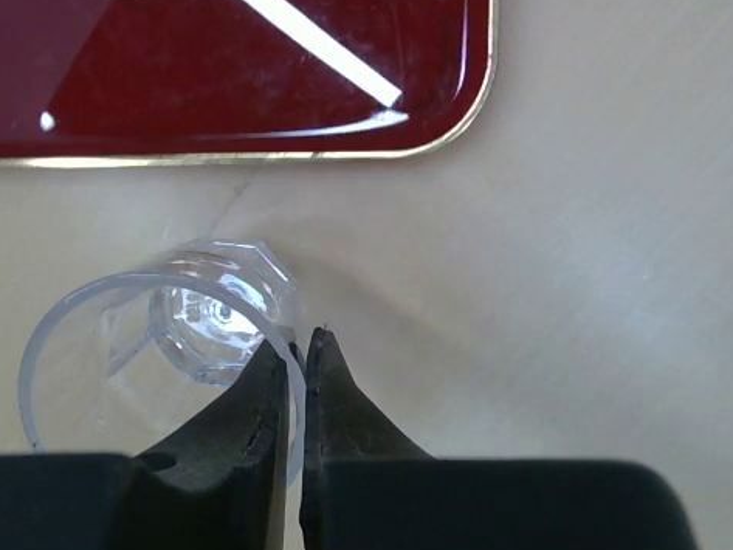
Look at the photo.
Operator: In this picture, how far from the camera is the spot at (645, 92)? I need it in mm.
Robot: 194 mm
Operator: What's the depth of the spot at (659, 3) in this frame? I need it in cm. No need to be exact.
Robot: 19 cm
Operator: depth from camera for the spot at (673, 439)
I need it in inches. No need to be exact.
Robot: 8 in
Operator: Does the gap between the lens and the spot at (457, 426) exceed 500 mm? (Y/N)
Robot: N
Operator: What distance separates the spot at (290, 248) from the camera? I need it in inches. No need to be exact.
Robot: 9 in
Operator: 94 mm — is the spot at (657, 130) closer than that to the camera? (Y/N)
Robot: N
